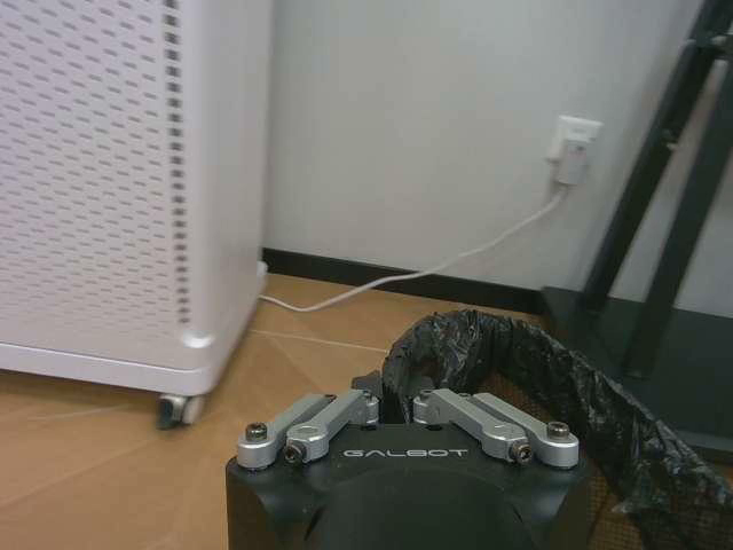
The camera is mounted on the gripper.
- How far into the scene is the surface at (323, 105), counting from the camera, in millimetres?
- 888 millimetres
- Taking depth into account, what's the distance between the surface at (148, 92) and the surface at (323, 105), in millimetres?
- 504 millimetres
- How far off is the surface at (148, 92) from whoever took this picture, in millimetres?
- 427 millimetres
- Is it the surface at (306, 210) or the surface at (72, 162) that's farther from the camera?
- the surface at (306, 210)
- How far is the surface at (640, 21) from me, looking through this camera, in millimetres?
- 792 millimetres
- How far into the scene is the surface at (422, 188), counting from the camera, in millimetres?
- 953 millimetres
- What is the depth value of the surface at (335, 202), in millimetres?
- 978 millimetres
